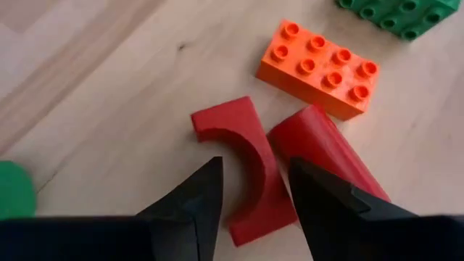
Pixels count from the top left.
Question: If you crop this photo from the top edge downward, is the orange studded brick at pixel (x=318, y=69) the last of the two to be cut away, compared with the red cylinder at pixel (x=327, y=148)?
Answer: no

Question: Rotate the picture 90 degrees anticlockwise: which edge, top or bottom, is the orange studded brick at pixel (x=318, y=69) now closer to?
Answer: top

